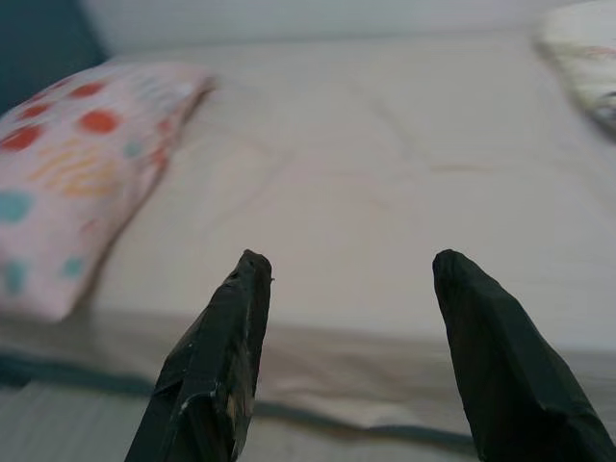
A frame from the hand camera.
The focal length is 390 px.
<question>Report the point-to-point distance between the point at (x=443, y=70) and the point at (x=128, y=305).
A) 50.7 cm
B) 76.0 cm
C) 33.9 cm</question>
<answer>B</answer>
<question>Next, the distance between the point at (x=376, y=448) and the point at (x=94, y=230).
A) 64.1 cm
B) 132.6 cm</question>
<answer>A</answer>
<question>For this image, determine the depth of the point at (x=94, y=230).
A) 55.7 cm
B) 30.5 cm</question>
<answer>A</answer>
<question>Nearer to camera: the point at (x=376, y=448), or the point at (x=372, y=393)?
A) the point at (x=372, y=393)
B) the point at (x=376, y=448)</question>
<answer>A</answer>
<question>From the camera's point of view, is the point at (x=83, y=207) or the point at (x=443, y=70) farther away?
A) the point at (x=83, y=207)
B) the point at (x=443, y=70)</question>
<answer>B</answer>
<question>Let me know the depth of the point at (x=128, y=305).
A) 11.7 cm
B) 54.3 cm
C) 116.8 cm
D) 25.2 cm</question>
<answer>B</answer>
<question>From where this photo was taken, how far away is the point at (x=243, y=205)?
A) 64.5 cm
B) 123.4 cm</question>
<answer>A</answer>
